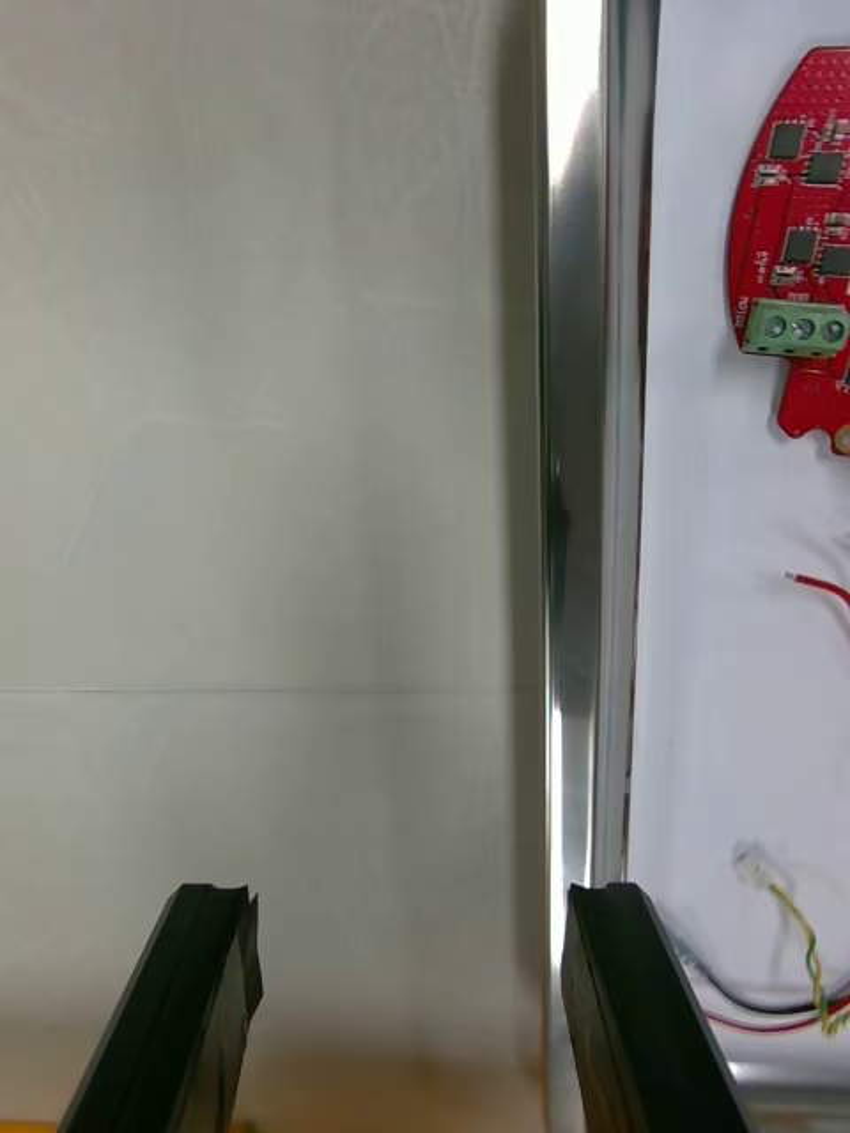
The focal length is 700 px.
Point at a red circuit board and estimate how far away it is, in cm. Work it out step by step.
Position in the image: (813, 250)
Endpoints: (788, 80), (788, 434)
Apparent size = 434 - 80 = 354 px
Actual size ≈ 6.8 cm
Depth = focal length × actual size / apparent size = 700 × 6.8 / 354 = 13.4 cm
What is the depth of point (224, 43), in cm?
13.3
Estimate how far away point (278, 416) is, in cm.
15.9
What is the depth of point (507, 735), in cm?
18.5
